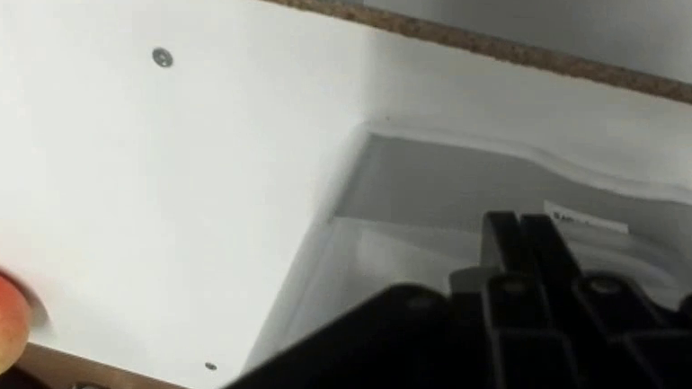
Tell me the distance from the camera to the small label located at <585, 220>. 21.3 centimetres
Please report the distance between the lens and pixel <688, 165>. 21.6 centimetres
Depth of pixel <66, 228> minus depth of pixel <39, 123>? 5.0 centimetres
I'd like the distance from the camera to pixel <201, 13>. 23.4 centimetres
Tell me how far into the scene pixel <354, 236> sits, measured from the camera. 20.6 centimetres
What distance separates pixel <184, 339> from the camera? 39.5 centimetres
